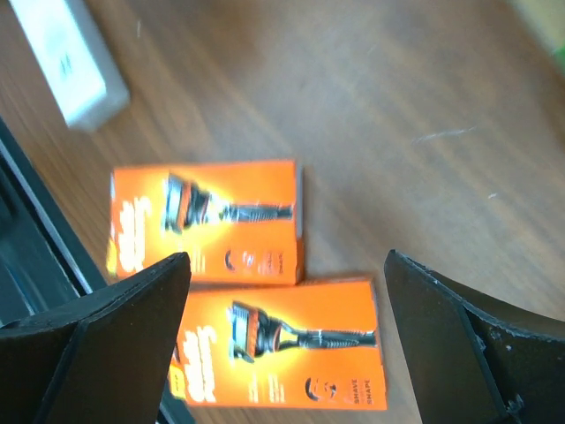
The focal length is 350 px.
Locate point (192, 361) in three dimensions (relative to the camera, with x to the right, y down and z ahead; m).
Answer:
(-0.086, 0.128, 0.308)

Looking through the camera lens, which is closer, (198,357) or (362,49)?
(362,49)

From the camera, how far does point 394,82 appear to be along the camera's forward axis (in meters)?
0.27

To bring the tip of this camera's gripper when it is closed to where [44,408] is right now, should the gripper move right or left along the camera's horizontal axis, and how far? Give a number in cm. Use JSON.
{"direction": "left", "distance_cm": 4.5}

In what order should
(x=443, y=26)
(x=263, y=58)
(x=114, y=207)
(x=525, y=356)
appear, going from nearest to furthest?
(x=525, y=356) → (x=443, y=26) → (x=263, y=58) → (x=114, y=207)

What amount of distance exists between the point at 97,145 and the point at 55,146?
0.06 m

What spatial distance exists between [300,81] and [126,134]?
0.601ft

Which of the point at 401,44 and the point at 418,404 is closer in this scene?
the point at 418,404

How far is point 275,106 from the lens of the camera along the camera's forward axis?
30.2cm

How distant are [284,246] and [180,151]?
14.1cm

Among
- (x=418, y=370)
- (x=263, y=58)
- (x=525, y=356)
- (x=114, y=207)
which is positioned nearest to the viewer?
(x=525, y=356)

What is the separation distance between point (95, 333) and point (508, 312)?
0.10m

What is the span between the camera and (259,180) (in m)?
0.28

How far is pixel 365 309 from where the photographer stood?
10.34 inches

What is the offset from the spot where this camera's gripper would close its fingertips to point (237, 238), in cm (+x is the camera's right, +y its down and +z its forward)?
(-4.3, 0.0, 14.3)

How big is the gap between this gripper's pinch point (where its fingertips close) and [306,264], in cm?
15.2

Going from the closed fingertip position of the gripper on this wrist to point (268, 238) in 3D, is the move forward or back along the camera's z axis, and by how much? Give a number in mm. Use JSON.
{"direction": "forward", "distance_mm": 134}

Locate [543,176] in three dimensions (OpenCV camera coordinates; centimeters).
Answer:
(18.3, -3.0, 24.8)

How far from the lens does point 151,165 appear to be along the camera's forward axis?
339mm

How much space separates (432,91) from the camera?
266 millimetres

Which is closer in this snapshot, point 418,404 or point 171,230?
point 418,404

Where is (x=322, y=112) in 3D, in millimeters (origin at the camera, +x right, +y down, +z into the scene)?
(28, -88, 291)

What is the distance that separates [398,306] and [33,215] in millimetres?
416

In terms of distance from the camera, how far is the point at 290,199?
0.908ft

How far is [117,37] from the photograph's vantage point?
1.133ft

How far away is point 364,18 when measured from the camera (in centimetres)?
27.8

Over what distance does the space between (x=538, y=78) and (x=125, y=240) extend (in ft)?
1.19
